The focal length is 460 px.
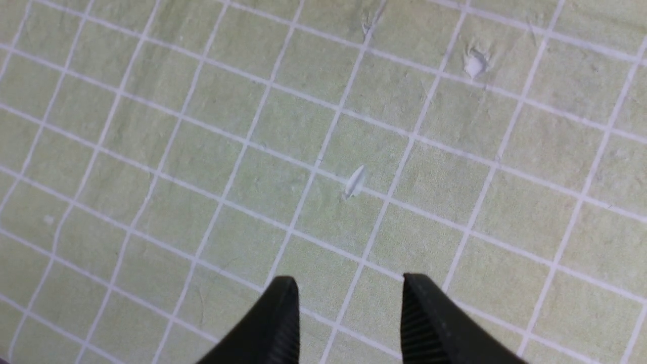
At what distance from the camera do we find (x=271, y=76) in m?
0.290

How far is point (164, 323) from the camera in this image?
11.25 inches

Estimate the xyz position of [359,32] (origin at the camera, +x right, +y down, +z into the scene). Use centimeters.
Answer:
(1.6, -9.7, 28.2)

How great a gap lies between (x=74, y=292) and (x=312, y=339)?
6.33 inches

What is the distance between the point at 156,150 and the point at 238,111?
6.0 centimetres

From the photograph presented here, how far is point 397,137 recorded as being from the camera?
0.891ft

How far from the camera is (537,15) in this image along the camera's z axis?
0.860 feet

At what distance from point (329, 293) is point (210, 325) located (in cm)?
7.7

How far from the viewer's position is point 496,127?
26.1 cm

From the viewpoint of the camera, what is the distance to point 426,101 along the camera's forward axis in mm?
270

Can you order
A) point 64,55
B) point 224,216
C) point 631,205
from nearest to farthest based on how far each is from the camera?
point 631,205 → point 224,216 → point 64,55

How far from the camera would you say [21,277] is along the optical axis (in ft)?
1.014

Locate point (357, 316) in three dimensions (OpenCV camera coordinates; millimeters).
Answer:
(14, 73, 266)

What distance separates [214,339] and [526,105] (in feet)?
0.750

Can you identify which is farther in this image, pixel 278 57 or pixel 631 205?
pixel 278 57

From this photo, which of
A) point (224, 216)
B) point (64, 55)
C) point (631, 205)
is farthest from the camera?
point (64, 55)

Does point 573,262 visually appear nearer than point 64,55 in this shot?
Yes

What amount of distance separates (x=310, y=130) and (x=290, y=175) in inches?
1.21

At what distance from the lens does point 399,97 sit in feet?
0.897

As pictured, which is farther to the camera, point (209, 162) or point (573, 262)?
point (209, 162)

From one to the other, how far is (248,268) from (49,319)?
14.1 cm

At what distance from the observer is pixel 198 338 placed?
0.922 ft

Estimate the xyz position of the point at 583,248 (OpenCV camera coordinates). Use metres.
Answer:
(0.134, 0.031, 0.247)
